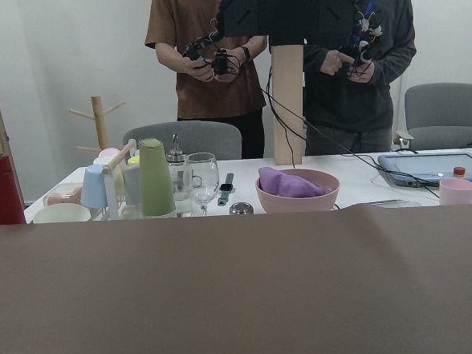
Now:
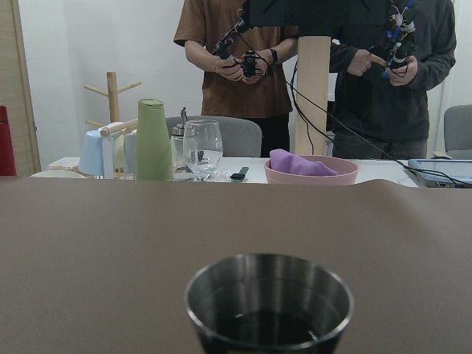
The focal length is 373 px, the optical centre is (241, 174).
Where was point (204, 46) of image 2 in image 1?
[174, 48]
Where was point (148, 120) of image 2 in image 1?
[150, 161]
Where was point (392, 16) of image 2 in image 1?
[359, 21]
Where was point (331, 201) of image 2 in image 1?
[324, 232]
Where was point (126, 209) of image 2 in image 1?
[150, 260]
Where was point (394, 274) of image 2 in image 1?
[387, 314]
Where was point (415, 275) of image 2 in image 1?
[402, 314]
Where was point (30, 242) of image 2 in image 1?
[80, 309]
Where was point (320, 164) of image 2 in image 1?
[307, 184]
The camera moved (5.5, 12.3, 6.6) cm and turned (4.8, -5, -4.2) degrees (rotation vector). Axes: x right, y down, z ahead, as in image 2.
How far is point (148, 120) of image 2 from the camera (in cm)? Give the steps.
Match in image 1: (150, 161)
Lens distortion: small
Corrected for the turn = (150, 161) rotated by (-4.8, 5, 4.2) degrees = (184, 187)
Disparity in y = 187 - 120 = 67 px
Pixels from centre = 187 - 174 = 13 px
Depth = (focal length * move down - pixels from centre * move ahead) / disparity = (373 * 12.3 - 13 * 6.6) / 67 = (4587.9 - 85.8) / 67 = 4502.1 / 67 = 67.2 cm
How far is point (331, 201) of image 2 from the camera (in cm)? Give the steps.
Match in image 1: (324, 232)
Lens distortion: small
Corrected for the turn = (324, 232) rotated by (-4.8, 5, 4.2) degrees = (355, 274)
Disparity in y = 274 - 201 = 73 px
Pixels from centre = 274 - 174 = 100 px
Depth = (focal length * move down - pixels from centre * move ahead) / disparity = (373 * 12.3 - 100 * 6.6) / 73 = (4587.9 - 660) / 73 = 3927.9 / 73 = 53.8 cm
